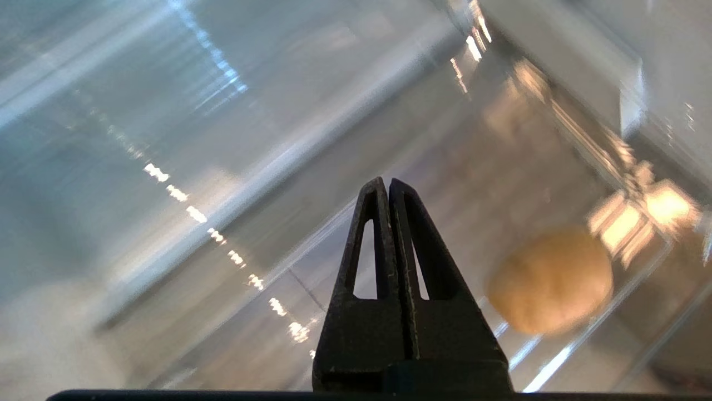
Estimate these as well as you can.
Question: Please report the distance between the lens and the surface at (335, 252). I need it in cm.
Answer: From the viewpoint of this photo, the surface at (335, 252) is 29.5 centimeters away.

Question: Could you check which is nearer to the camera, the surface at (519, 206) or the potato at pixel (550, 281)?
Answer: Between the surface at (519, 206) and the potato at pixel (550, 281), the one more in the foreground is the potato at pixel (550, 281).

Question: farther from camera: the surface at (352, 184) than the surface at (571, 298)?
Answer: Yes

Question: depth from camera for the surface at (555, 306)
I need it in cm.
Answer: The range from the camera to the surface at (555, 306) is 24.1 centimeters.

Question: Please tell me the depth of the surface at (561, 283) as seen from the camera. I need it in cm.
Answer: The range from the camera to the surface at (561, 283) is 24.4 centimeters.

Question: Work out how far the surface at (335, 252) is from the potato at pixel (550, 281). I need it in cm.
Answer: The distance of the surface at (335, 252) from the potato at pixel (550, 281) is about 16.0 centimeters.

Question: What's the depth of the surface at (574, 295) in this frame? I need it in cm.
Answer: The scene depth at the surface at (574, 295) is 24.0 centimeters.

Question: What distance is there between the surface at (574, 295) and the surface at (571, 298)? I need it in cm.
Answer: The surface at (574, 295) and the surface at (571, 298) are 0.3 centimeters apart.

